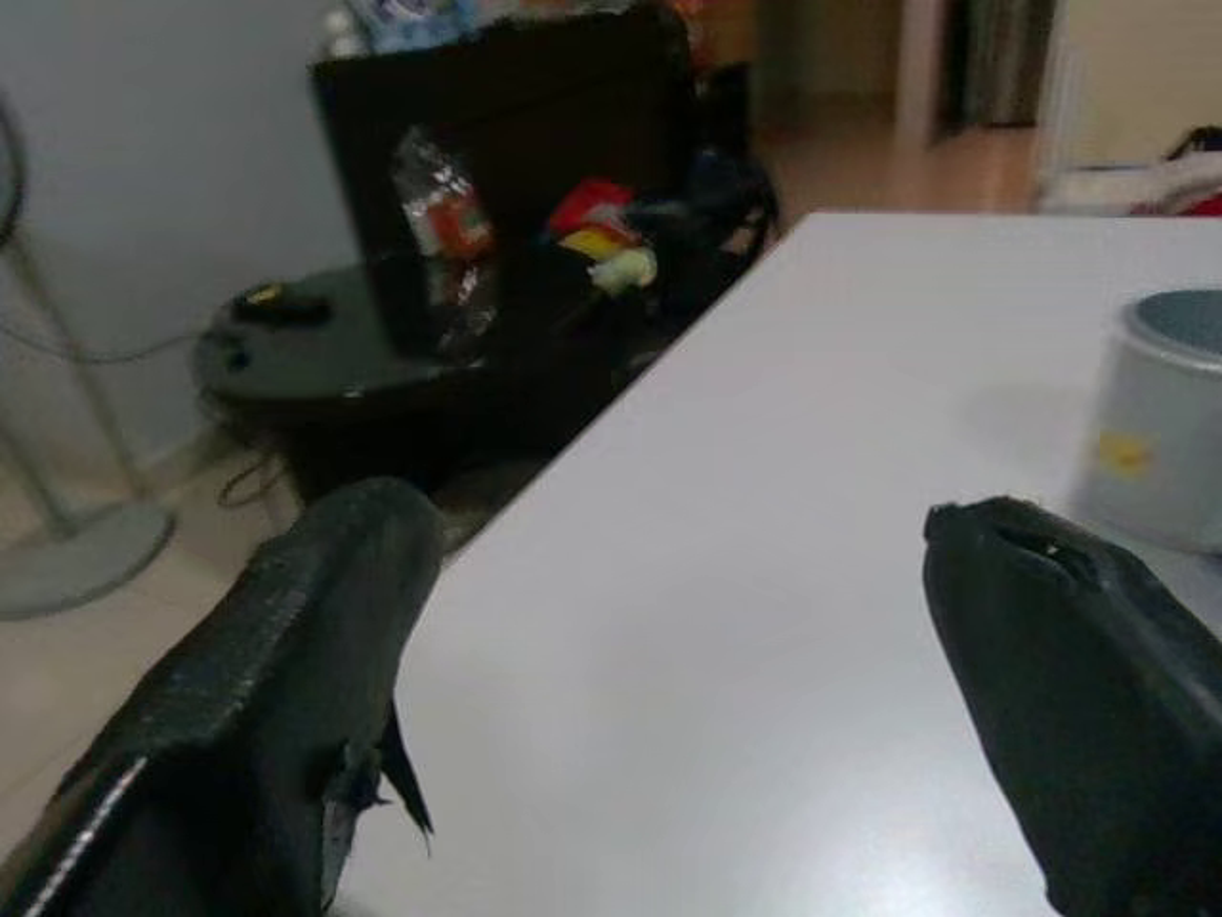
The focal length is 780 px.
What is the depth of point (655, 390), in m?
0.490
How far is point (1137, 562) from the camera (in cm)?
7.6
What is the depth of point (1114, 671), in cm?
6.7
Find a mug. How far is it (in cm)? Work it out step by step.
Position in the image: (1161, 423)
Edge pixels: (1142, 297), (1142, 543)
Span in pixels = 543 − 297 = 246 px
Actual span ≈ 10.1 cm
Depth = focal length × actual span / span in pixels = 780 × 10.1 / 246 = 32.0 cm
